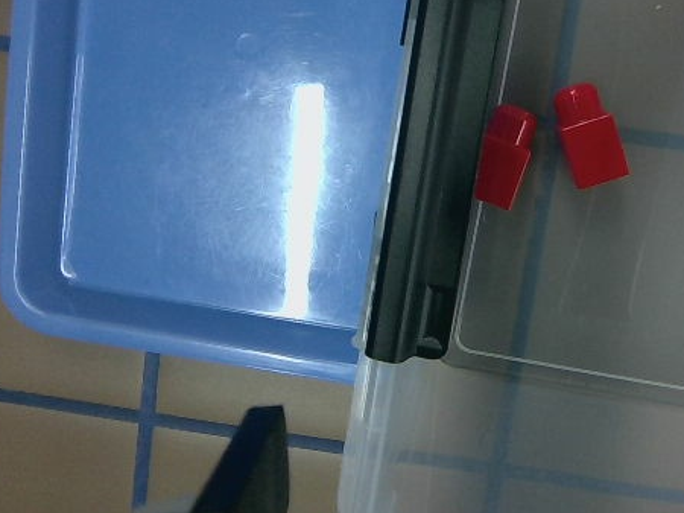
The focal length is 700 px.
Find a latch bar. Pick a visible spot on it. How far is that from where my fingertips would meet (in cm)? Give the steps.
Where the fingertips would meet: pixel (497, 416), depth ≈ 16.0 cm
Latch bar: pixel (440, 133), depth ≈ 27.3 cm
Ahead = object depth - fingertip depth = 27.3 - 16.0 = 11.3 cm
Right of the fingertips ≈ -1.4 cm
Down from the fingertips ≈ -6.9 cm
Straight-line distance = √(ahead² + right² + down²) = √(11.3² + (-1.4)² + (-6.9)²) = 13.3 cm
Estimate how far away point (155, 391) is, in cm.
48.2
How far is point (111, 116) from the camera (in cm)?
44.9
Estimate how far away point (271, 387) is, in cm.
47.8
